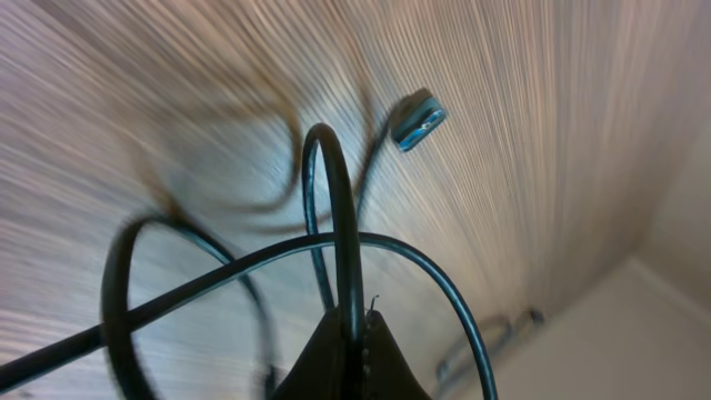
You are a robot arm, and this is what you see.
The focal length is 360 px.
### Point x=180, y=38 — depth? Answer in inches.
4.4 inches.

### Point x=211, y=220 — depth? Answer in inches.
6.4 inches.

### Point x=423, y=286 — depth? Answer in inches.
12.8 inches.

### Point x=623, y=100 — depth? Answer in inches.
11.9 inches.

### Point x=607, y=243 — depth? Answer in inches.
23.8 inches.

